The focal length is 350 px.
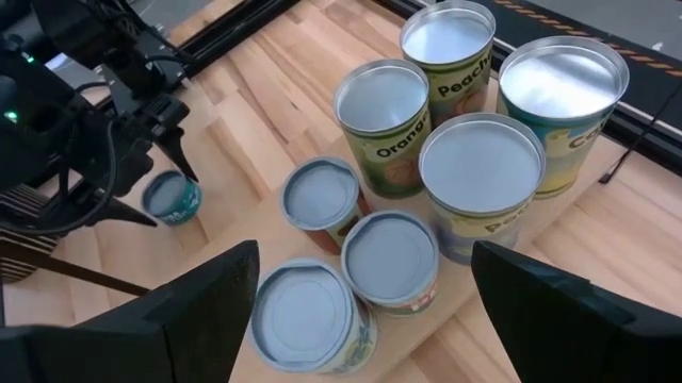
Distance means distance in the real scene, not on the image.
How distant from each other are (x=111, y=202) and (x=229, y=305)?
0.357 m

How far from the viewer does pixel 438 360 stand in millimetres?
280

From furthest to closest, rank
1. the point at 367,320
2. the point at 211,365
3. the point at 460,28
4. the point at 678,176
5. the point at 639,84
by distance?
the point at 639,84
the point at 678,176
the point at 460,28
the point at 367,320
the point at 211,365

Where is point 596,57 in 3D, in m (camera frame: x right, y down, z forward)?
(0.159, -0.084, 0.211)

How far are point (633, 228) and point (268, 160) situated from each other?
0.377 metres

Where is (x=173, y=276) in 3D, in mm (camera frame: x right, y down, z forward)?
(-190, 96, 399)

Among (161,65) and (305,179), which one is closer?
(305,179)

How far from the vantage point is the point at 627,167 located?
1.014ft

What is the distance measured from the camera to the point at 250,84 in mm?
526

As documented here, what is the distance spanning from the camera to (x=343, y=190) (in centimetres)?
26.9

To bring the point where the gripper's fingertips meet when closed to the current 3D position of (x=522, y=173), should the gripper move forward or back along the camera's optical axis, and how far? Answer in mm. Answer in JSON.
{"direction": "forward", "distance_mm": 82}

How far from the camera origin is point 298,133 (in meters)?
0.447

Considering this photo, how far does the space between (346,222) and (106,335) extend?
21.8cm

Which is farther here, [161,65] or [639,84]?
[161,65]

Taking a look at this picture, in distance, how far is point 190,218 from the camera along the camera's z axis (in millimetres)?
432

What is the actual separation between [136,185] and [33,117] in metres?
0.233

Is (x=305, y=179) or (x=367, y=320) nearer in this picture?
(x=367, y=320)

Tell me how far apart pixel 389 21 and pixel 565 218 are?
0.361 metres

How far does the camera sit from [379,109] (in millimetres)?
241

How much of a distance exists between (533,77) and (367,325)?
0.631ft

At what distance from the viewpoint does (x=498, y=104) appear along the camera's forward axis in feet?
0.754

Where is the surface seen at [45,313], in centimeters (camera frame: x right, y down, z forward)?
(-36.6, 15.0, 43.0)

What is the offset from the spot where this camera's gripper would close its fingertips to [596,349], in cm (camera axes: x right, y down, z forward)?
(3.7, 1.0, -4.6)

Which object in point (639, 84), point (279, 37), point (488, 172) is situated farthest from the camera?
point (279, 37)

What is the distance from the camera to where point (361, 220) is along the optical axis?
250 mm

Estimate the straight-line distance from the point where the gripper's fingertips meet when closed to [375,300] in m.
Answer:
0.121

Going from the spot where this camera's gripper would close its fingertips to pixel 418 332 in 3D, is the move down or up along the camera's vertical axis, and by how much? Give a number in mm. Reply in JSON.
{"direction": "down", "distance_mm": 85}
